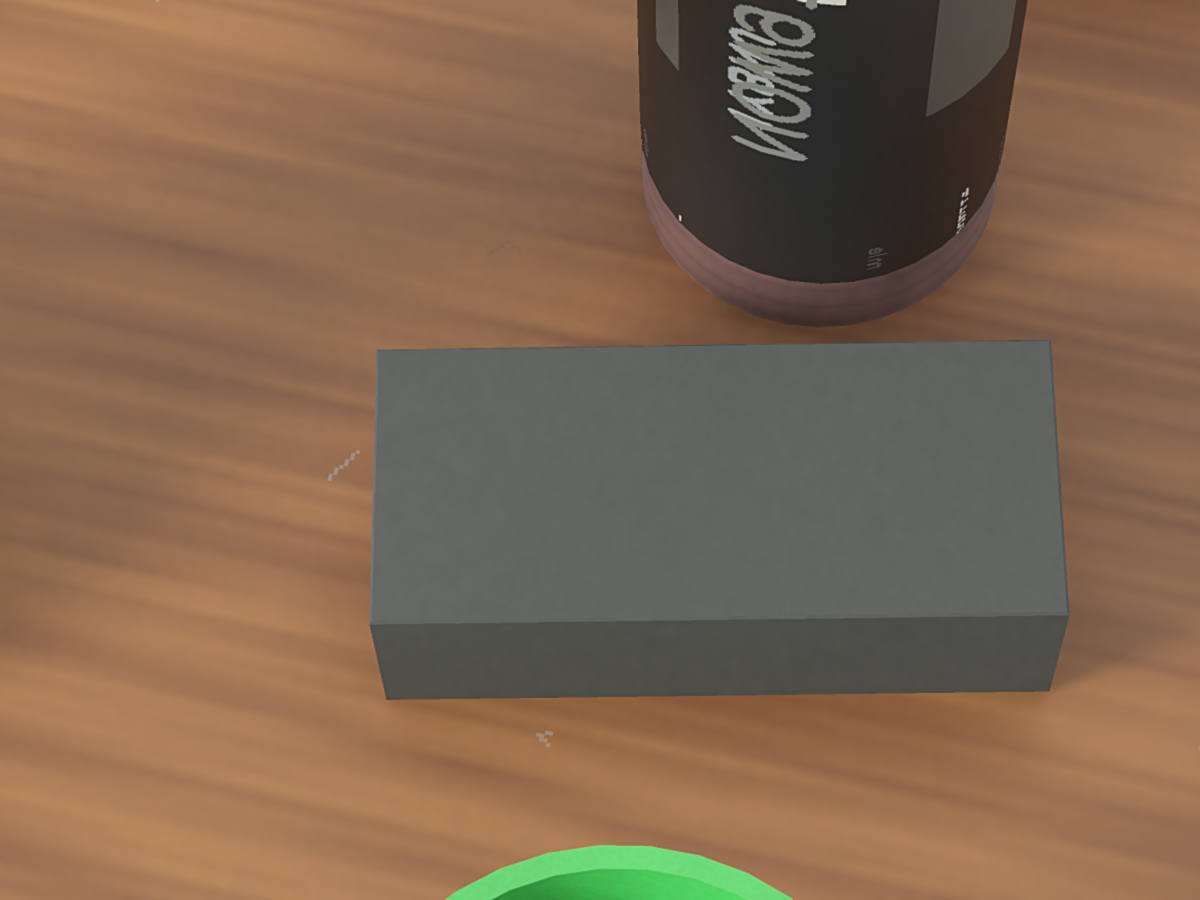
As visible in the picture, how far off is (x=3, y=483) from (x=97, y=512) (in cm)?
1.6

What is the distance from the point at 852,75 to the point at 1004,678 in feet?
0.319

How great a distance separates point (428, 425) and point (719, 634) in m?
0.053

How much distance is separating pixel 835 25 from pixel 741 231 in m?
0.065

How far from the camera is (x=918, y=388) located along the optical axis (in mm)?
508

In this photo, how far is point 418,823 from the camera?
0.514 m

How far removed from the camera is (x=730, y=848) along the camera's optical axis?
51.1 cm

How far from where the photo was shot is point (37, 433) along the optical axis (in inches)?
21.39

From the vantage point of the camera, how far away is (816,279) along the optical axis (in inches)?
20.99

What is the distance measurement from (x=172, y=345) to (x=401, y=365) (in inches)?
2.13

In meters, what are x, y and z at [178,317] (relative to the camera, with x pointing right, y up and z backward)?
(-0.068, 0.021, -0.551)

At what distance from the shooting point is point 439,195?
56.0 cm

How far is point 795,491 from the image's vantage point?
0.502 m

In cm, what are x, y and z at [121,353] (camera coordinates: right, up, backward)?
(-7.6, 1.5, -54.9)

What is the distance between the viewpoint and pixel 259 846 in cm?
51.3

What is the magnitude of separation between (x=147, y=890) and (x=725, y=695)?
0.091 meters

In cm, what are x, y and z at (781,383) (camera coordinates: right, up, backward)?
(2.7, 1.0, -50.9)

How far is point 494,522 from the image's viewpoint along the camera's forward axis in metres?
0.501
